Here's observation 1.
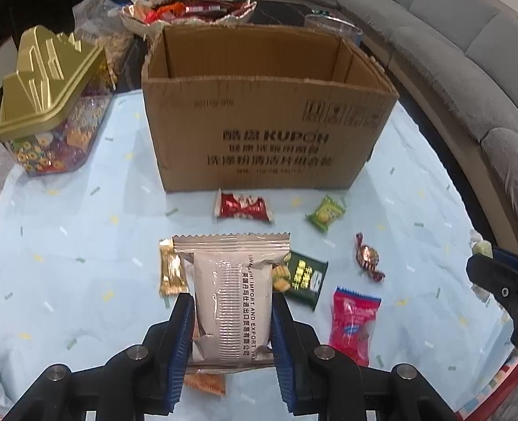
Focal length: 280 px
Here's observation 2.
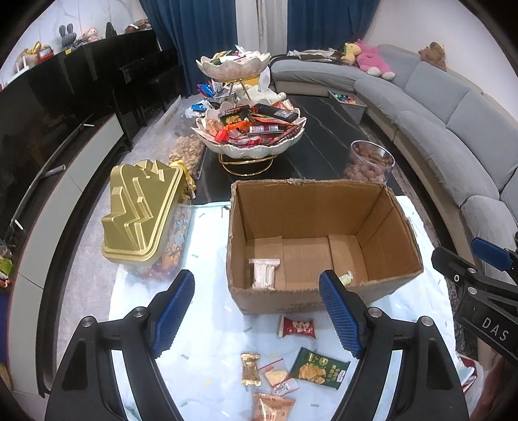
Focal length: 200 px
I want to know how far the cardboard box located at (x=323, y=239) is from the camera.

14.3 in.

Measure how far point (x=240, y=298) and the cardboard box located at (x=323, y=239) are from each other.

8.9 in.

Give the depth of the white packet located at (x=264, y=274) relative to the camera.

11.9 in.

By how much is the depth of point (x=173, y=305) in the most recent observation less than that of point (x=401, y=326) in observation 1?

6.9 in.

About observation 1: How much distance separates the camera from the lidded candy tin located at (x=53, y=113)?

9.5 in.

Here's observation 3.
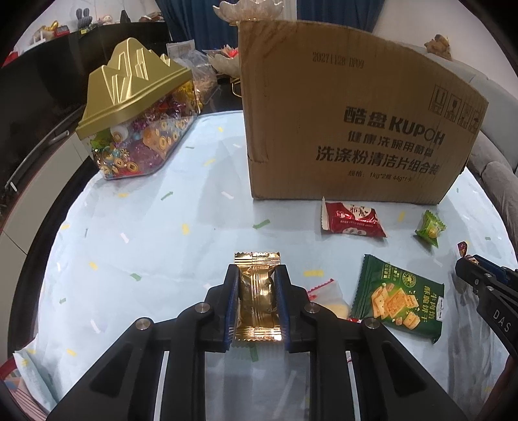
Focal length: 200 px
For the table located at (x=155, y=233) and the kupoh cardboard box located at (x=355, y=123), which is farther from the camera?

The table.

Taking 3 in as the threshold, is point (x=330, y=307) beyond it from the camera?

Yes.

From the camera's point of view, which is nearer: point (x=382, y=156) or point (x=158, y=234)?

Point (x=382, y=156).

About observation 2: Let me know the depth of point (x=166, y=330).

2.7 in.

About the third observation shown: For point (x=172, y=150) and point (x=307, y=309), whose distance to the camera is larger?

Point (x=172, y=150).

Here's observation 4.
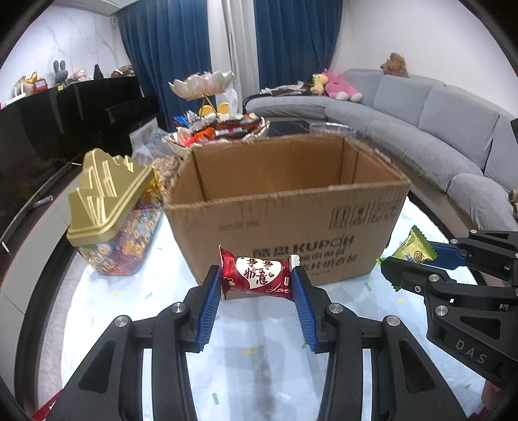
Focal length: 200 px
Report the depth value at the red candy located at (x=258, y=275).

4.5 in.

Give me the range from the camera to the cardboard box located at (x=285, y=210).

6.0 in.

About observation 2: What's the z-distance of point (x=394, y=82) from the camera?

51.7 in.

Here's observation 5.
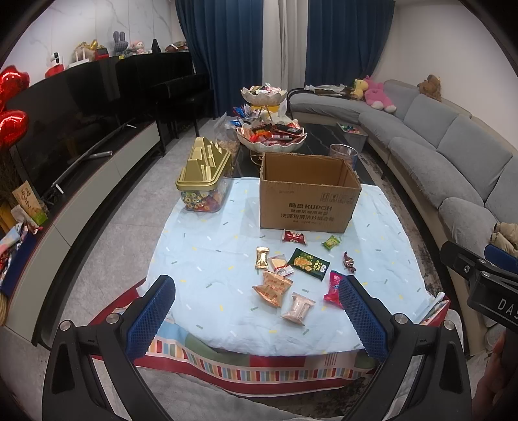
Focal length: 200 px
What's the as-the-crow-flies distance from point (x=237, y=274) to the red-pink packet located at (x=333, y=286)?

8.2 in.

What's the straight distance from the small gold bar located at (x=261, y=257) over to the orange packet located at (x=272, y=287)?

4.0 in.

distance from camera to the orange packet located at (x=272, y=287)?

14.3 in.

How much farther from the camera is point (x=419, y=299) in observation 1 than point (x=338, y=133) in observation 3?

6.0 in.

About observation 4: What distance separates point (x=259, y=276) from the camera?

4.5 in.

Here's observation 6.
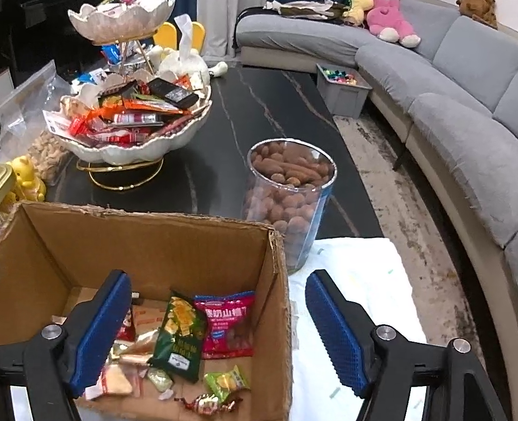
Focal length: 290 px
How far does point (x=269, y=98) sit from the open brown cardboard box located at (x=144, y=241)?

23.8 in.

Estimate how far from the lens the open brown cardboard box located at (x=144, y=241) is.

9.1 in.

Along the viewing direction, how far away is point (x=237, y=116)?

25.4 in.

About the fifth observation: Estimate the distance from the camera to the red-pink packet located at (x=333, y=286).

14.8 in.

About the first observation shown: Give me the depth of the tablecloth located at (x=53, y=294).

9.0 in.

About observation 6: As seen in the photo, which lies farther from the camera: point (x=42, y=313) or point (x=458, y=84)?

Point (x=458, y=84).

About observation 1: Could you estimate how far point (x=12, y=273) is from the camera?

9.0 in.

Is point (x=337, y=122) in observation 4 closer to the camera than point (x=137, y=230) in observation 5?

No.

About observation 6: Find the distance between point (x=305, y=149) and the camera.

13.3 in.

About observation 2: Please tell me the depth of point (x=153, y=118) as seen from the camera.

69.7 in.

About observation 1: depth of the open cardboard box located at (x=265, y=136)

10.0 in.

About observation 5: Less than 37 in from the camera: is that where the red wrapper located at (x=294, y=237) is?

Yes.

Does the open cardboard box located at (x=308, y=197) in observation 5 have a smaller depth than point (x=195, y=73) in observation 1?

No.

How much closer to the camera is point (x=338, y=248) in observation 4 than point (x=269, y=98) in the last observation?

21.0 in.

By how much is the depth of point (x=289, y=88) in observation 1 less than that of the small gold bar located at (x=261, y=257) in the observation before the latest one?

9.6 in.

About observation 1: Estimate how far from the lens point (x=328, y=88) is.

8.4 in.

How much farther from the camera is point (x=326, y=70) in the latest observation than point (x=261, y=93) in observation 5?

38.8 in.

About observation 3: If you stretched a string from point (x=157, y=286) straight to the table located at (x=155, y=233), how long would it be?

2.1 in.

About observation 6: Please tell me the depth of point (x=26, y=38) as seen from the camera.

40.4 in.

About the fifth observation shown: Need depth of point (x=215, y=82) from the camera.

87.7 in.

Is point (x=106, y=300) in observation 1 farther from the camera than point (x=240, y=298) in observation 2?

Yes.

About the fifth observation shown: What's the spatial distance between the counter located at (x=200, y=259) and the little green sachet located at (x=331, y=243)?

12.6 in.

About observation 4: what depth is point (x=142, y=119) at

64.1 in.

